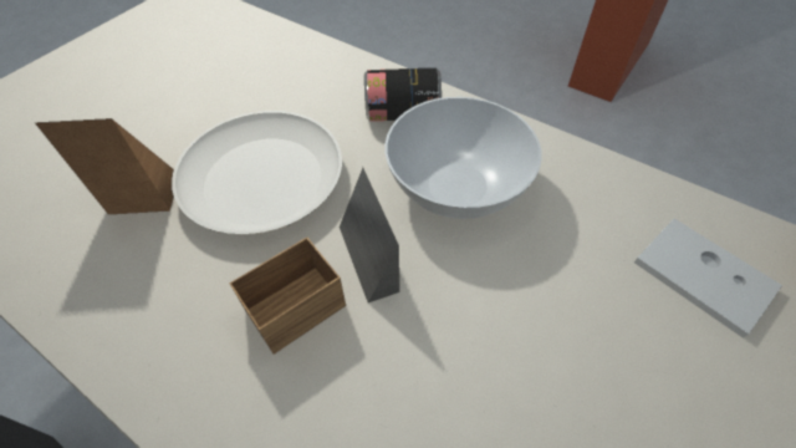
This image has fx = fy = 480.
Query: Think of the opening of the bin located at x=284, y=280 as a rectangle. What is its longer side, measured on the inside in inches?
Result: Roughly 4 inches
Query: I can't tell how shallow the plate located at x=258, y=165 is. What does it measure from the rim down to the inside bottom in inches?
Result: Roughly 1 inch
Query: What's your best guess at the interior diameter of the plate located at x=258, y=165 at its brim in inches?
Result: Roughly 8 inches
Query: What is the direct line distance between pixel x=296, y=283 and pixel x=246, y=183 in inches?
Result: Roughly 7 inches
